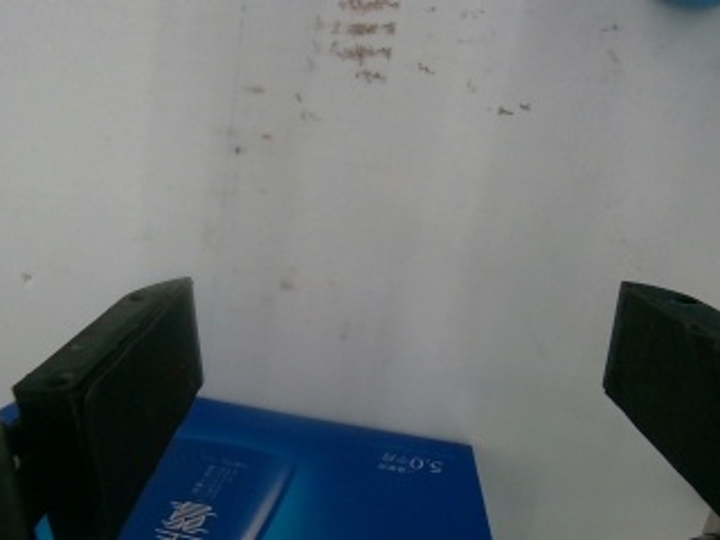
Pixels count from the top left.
Input: Could you estimate how far the blue box at (327,482) is from the camera (cm)? Round it. Just the number.
Output: 23
Input: Distance, the spot at (190,453) to the blue box at (327,482) (cm)? Round it. Just the number.
Output: 7
Input: The spot at (88,259) is further than the spot at (577,82) by how much (cm)? Round it. Just the number.
Output: 4
Input: what depth is the spot at (190,453) at
Measure in cm. Round it. Just the number.
Output: 23
Input: camera to the spot at (201,516) longer than camera to the spot at (356,379)? (yes/no)
Output: No.
Input: Distance from the spot at (201,516) to the spot at (577,82) (cm)? Round it. Just the number.
Output: 26
Input: What's the depth to the spot at (113,444) (cm)? Round it. Just the number.
Output: 7
